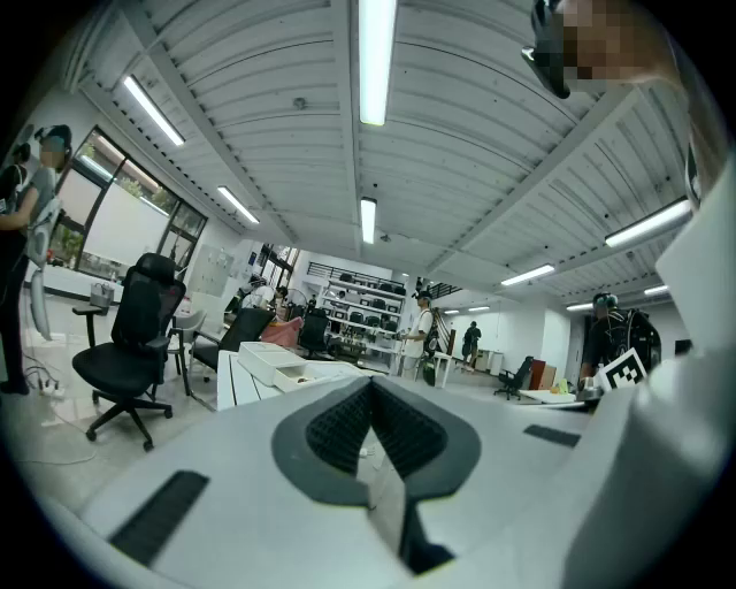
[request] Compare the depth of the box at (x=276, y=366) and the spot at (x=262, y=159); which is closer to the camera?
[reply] the box at (x=276, y=366)
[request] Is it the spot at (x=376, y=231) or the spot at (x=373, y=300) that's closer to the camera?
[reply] the spot at (x=376, y=231)
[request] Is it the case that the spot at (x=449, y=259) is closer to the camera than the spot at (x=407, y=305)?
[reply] yes
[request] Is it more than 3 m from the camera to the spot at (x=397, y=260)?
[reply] yes
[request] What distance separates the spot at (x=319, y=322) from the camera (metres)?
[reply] about 3.42 m
